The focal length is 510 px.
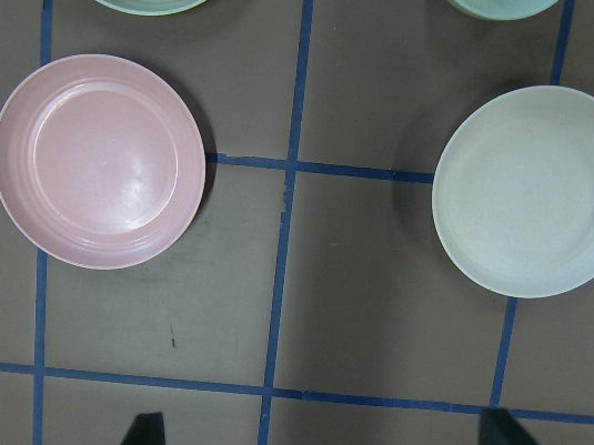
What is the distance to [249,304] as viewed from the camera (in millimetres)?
525

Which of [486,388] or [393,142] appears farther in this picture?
[486,388]

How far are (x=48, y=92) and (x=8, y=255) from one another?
16.9cm

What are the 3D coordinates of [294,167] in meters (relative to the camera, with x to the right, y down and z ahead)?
(-0.002, -0.054, 0.508)

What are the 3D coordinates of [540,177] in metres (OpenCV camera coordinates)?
(0.236, -0.044, 0.511)

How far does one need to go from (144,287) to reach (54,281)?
9.2 cm

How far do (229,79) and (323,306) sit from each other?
0.244 m

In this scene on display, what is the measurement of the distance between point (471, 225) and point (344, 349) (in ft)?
0.585

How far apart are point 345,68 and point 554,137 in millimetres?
211

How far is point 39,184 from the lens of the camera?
0.495m

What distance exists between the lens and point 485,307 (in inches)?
21.06

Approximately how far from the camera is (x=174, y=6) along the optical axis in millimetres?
466

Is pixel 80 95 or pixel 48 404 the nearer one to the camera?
pixel 80 95

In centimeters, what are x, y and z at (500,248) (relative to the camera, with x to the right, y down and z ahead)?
(20.1, 2.6, 51.8)

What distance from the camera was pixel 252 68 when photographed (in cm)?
49.3

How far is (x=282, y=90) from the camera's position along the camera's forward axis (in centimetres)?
49.7

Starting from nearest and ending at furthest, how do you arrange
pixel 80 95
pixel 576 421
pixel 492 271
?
pixel 80 95 < pixel 492 271 < pixel 576 421

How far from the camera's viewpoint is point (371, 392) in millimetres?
543

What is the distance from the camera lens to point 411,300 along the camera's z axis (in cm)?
53.1

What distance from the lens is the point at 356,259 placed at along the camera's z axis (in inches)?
20.57

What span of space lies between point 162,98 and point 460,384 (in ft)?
1.376

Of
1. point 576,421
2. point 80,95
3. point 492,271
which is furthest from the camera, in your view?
point 576,421
